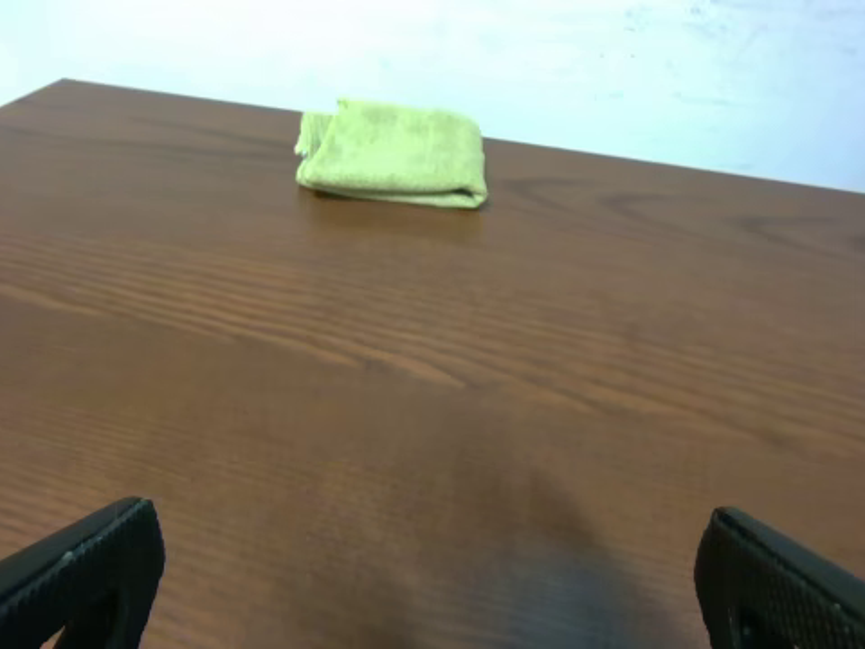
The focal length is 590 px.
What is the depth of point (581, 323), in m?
0.374
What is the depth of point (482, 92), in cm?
61.1
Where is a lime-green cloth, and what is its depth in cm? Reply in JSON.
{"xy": [388, 152], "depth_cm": 47.3}
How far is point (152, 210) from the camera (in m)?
0.447
